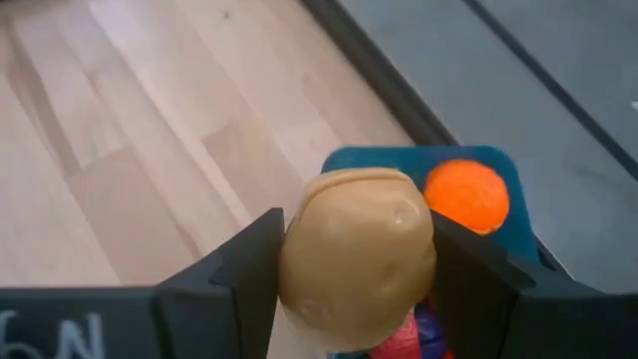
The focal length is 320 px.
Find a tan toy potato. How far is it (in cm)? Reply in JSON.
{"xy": [357, 260], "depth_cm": 8.0}
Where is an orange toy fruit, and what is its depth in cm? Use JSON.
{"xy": [466, 188], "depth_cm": 19.5}
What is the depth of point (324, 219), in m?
0.08
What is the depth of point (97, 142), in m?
0.24
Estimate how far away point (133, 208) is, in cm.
22.6
